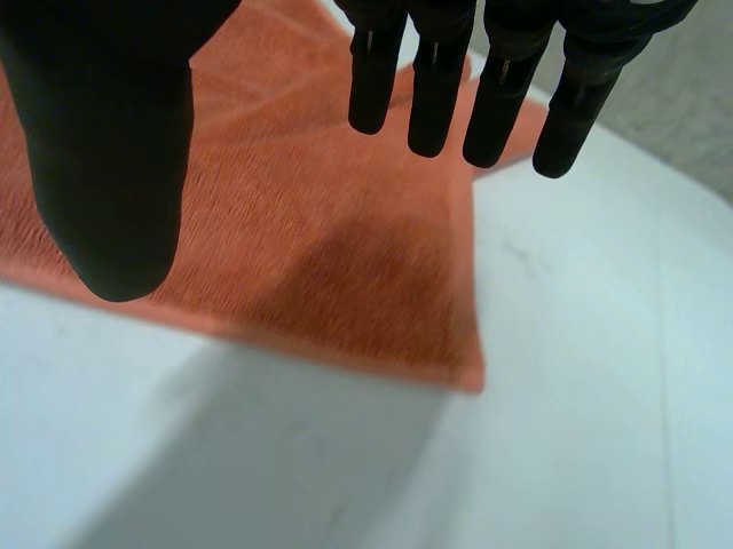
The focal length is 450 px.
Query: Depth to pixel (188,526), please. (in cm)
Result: It's about 14.1 cm away.
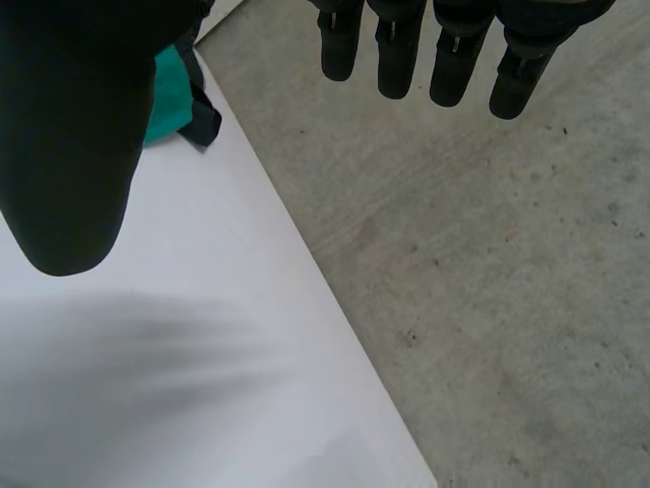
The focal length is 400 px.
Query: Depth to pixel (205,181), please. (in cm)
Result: It's about 47.5 cm away.
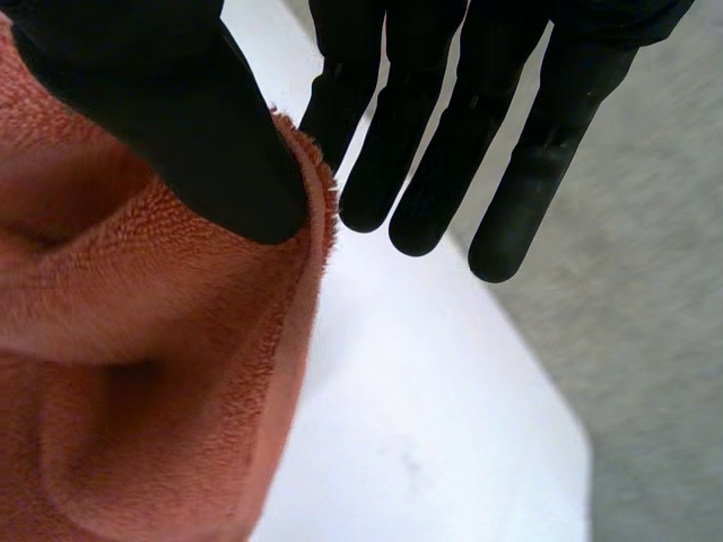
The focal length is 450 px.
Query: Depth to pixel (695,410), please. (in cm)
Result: It's about 59.9 cm away.
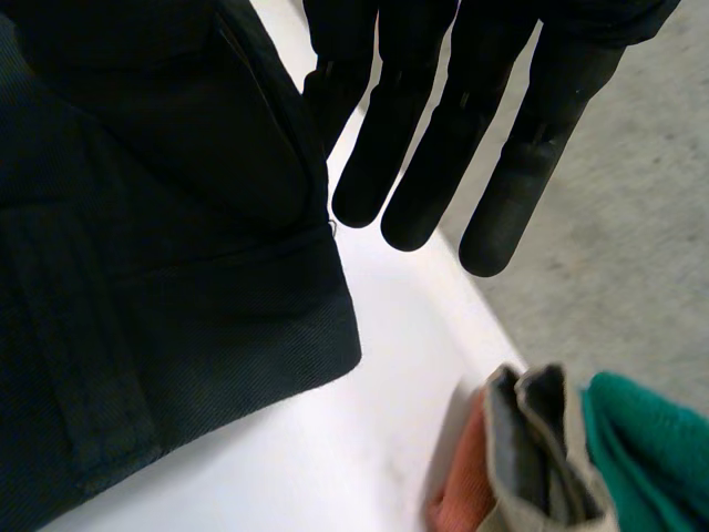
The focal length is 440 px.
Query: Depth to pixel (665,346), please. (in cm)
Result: It's about 53.6 cm away.
